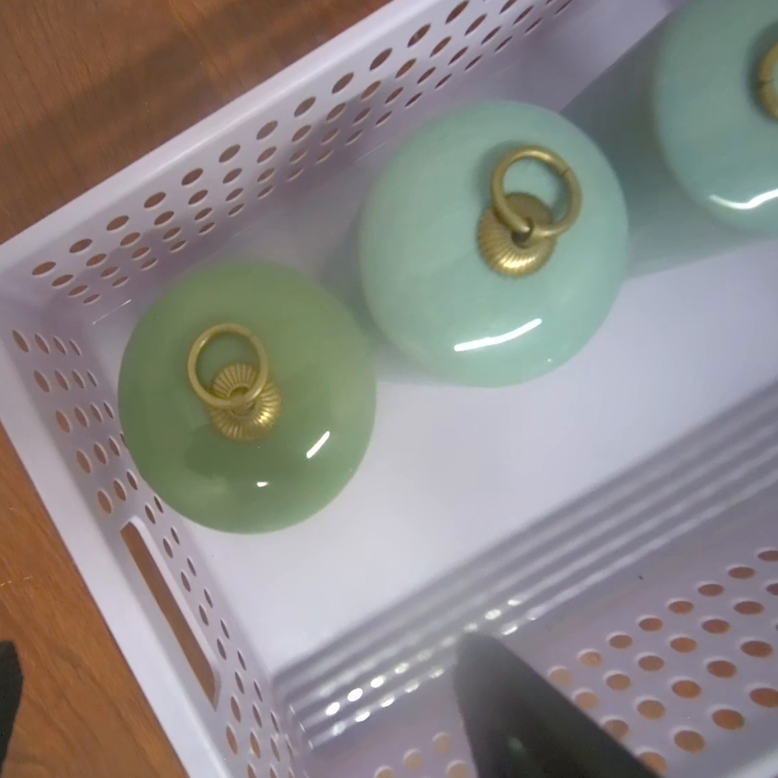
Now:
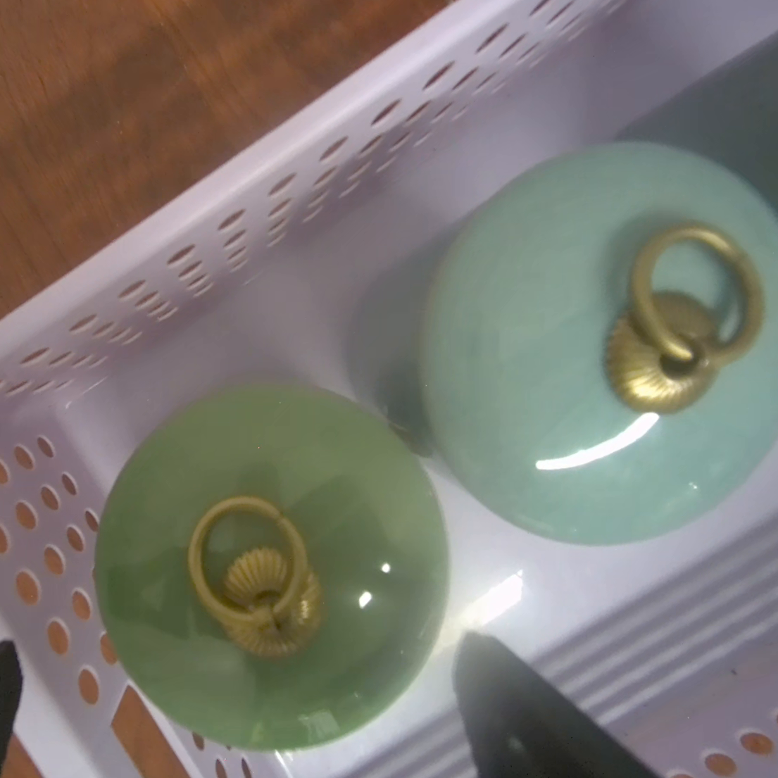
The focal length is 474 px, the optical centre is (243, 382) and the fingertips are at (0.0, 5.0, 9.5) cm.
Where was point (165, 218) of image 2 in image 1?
[182, 142]
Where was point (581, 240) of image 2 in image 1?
[461, 160]
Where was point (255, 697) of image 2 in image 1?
[226, 473]
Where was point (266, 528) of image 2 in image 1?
[242, 348]
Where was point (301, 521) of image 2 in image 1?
[266, 344]
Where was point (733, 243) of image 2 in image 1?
[560, 160]
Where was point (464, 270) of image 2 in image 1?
[386, 182]
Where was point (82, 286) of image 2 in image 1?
[114, 190]
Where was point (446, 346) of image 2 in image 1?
[373, 235]
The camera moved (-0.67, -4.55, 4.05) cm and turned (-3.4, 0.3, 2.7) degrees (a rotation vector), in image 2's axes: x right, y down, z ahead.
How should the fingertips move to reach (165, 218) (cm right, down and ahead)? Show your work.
Match in image 1: (182, 142)
Lens distortion: small, but non-square pixels can throw off triangulation
Depth by eye ~ 10.7 cm
Right of the camera ~ -1.7 cm
Down from the camera ~ -3.5 cm
From the fingertips = (right, down, depth) - fingertips = (-1.7, -3.5, 10.7) - (0.0, 5.0, 9.5) = (-1.7, -8.5, 1.2) cm
Is that point where the fingertips would close? no
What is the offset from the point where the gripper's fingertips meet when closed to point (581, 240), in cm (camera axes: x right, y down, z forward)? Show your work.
Match in image 1: (461, 160)
Lens distortion: small
Without the rotation = (461, 160) rotated by (3.4, -0.3, -2.7) degrees = (453, 115)
Parallax in x = 453 - 581 = -128 px
Pixels from centre = 453 - 243 = 210 px
Depth = (focal length * move right - pixels from centre * move ahead) / parallax = (474 * (-0.67) - 210 * 4.05) / (-128) = (-317.58 - 850.5) / (-128) = -1168.08 / (-128) = 9.1 cm
Right of the camera ~ 6.6 cm
Down from the camera ~ -2.6 cm
From the fingertips = (right, down, depth) - fingertips = (6.6, -2.6, 9.1) - (0.0, 5.0, 9.5) = (6.6, -7.6, -0.4) cm
Is that point where the fingertips would close? no
